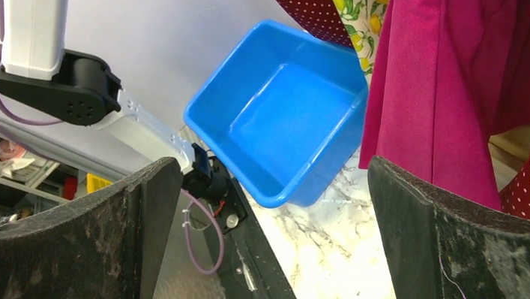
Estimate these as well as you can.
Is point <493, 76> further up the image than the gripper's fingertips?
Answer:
Yes.
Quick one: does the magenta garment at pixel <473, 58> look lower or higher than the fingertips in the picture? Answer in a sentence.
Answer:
The magenta garment at pixel <473, 58> is higher in the picture.
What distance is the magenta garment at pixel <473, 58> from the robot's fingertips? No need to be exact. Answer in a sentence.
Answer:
The gap is 19 cm.
